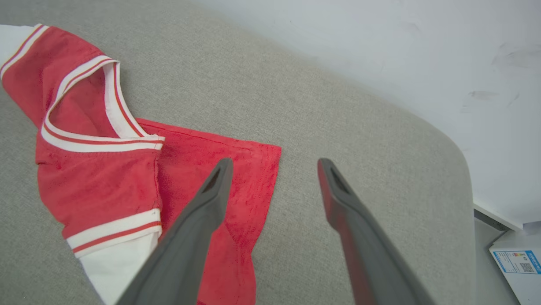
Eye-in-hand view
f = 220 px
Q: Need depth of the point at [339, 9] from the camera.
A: 43.1 centimetres.
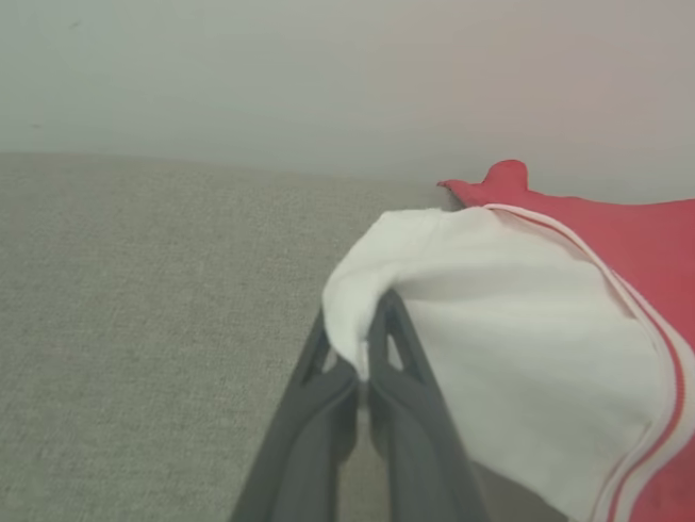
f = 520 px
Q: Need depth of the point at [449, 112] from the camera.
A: 54.8 centimetres.
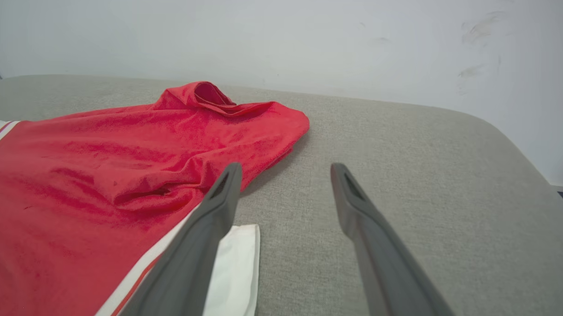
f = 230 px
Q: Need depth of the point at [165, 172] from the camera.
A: 20.7 centimetres.
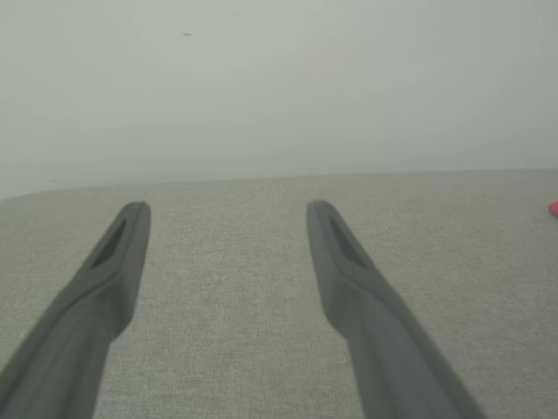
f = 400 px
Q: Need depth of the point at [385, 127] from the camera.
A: 65.7 centimetres.
